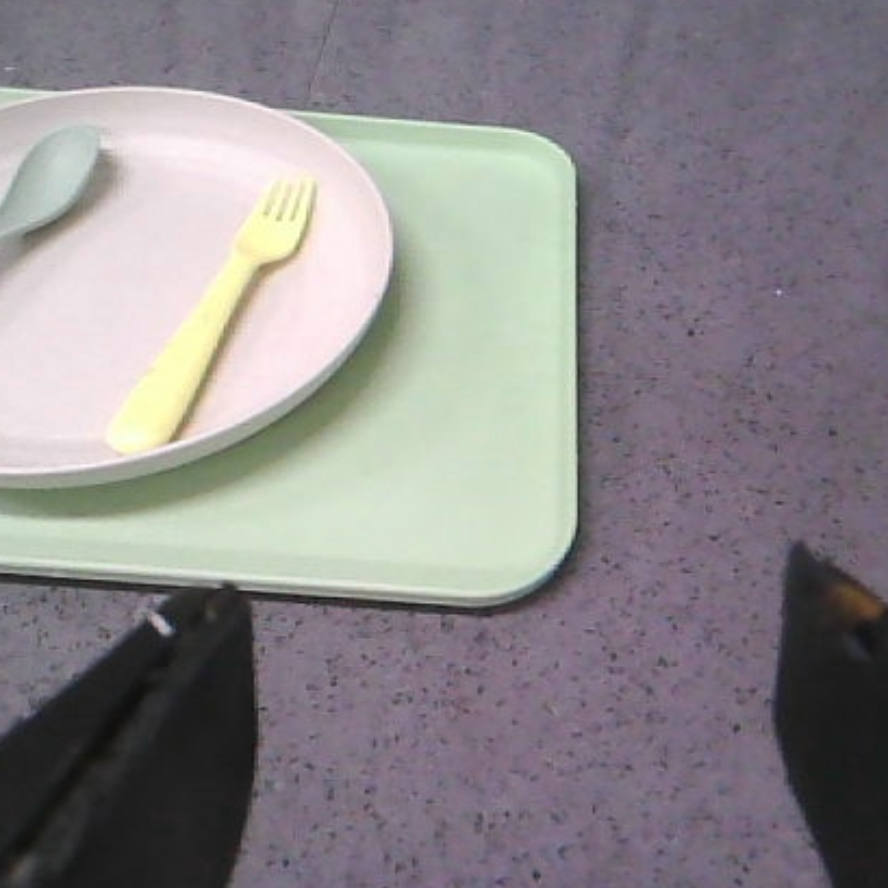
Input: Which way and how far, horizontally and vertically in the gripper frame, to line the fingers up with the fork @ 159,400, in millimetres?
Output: Left by 123 mm; down by 77 mm
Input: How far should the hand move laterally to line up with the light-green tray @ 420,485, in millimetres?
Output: Left by 28 mm
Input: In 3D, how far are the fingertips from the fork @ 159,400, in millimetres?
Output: 296 mm
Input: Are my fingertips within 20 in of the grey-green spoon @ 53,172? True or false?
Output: True
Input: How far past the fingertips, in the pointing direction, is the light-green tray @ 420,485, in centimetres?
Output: 23.4 cm
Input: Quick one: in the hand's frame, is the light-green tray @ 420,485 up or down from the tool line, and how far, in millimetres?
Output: Down by 99 mm
